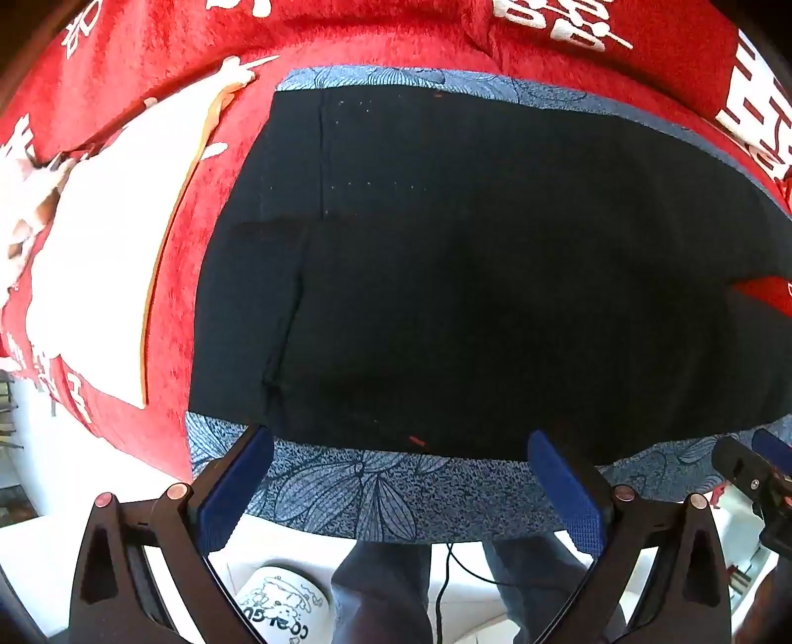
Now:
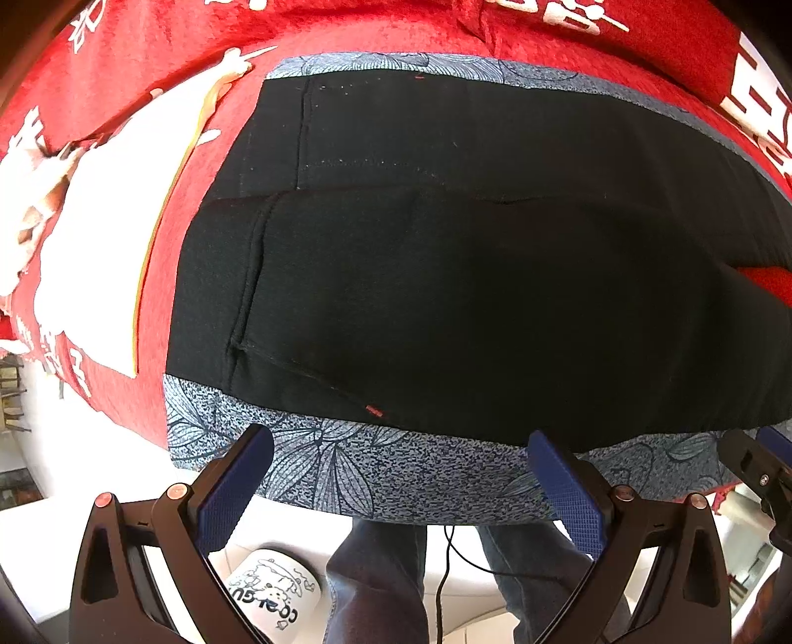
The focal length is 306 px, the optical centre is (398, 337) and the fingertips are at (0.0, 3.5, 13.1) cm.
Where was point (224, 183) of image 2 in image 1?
[241, 202]
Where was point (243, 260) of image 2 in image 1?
[274, 290]
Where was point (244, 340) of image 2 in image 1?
[280, 376]
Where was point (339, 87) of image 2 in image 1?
[358, 103]
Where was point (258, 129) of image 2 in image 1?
[274, 145]
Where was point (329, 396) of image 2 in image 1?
[370, 429]
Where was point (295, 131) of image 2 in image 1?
[315, 149]
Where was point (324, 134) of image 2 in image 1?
[347, 154]
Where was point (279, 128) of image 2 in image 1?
[297, 144]
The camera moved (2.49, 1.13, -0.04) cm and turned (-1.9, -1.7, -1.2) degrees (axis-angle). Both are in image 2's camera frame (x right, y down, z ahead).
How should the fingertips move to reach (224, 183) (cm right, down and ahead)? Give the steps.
Same point in image 1: (241, 202)
Lens distortion: too large to triangulate
Depth ~ 18.1 cm
Right of the camera ~ -13.0 cm
Down from the camera ~ -11.6 cm
From the fingertips = (right, down, depth) - fingertips = (-13.0, -11.6, 18.1) - (0.0, 3.5, 13.1) = (-13.0, -15.1, 5.0) cm
Is that point where the fingertips would close? no
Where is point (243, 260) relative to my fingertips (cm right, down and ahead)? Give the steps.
Same point in image 1: (274, 290)
Lens distortion: too large to triangulate
Depth ~ 14.1 cm
Right of the camera ~ -8.0 cm
Down from the camera ~ -4.0 cm
From the fingertips = (right, down, depth) - fingertips = (-8.0, -4.0, 14.1) - (0.0, 3.5, 13.1) = (-8.0, -7.5, 1.0) cm
Is that point where the fingertips would close? no
